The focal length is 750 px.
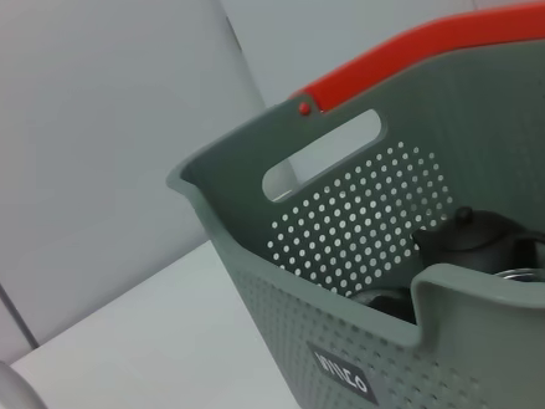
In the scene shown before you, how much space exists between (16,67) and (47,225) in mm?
180

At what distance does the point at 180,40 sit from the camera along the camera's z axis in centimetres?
88.6

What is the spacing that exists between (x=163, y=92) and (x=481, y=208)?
428 millimetres

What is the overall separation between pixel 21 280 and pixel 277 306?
0.525 metres

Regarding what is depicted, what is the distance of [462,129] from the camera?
0.594m

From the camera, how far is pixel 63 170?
2.819ft

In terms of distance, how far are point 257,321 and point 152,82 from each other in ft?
1.514

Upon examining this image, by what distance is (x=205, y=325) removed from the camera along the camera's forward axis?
0.737 meters

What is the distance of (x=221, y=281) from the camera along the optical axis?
808 millimetres

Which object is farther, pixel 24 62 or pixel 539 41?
pixel 24 62

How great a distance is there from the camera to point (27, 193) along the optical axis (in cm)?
84.8

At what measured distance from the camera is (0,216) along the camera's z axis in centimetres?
84.1

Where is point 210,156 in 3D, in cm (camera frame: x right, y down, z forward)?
(-4.3, -3.4, 52.0)

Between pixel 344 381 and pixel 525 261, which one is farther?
pixel 525 261

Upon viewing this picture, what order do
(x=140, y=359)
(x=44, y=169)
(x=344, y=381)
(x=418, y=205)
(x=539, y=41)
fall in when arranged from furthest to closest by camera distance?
(x=44, y=169) > (x=140, y=359) > (x=418, y=205) > (x=539, y=41) > (x=344, y=381)

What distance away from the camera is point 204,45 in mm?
900

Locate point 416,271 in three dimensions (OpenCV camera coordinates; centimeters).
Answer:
(11.8, 5.5, 61.6)

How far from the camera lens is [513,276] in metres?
0.536

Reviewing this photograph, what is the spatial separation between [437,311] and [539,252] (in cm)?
33.8

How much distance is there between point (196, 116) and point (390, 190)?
378mm

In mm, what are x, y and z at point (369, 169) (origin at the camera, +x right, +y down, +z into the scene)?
(76, -27, 590)

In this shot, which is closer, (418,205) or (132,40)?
(418,205)

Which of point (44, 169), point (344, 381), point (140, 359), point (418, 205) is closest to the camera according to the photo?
point (344, 381)
